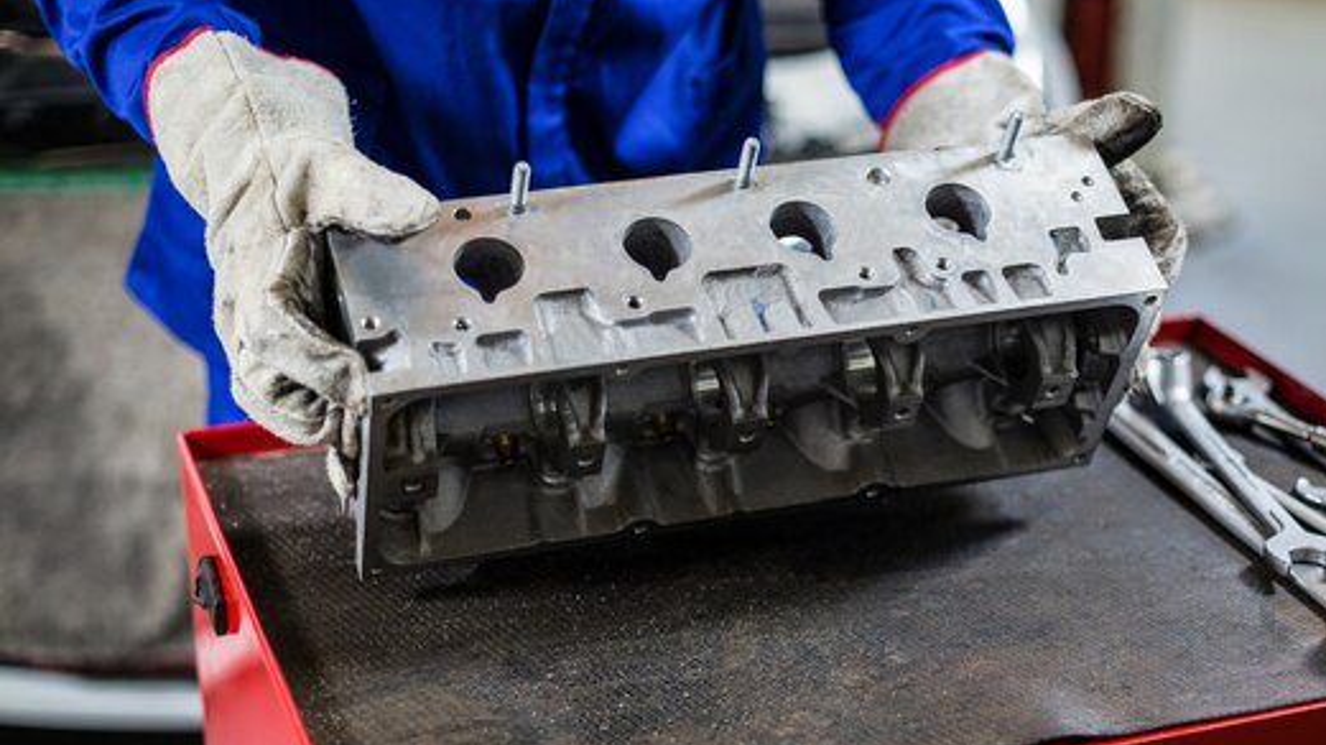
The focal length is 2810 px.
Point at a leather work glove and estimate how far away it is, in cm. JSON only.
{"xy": [279, 220], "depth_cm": 140.0}
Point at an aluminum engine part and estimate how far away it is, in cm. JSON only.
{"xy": [738, 343], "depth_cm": 139.7}
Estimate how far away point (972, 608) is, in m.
1.50
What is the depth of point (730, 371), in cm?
145.0
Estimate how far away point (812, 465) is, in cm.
153.3
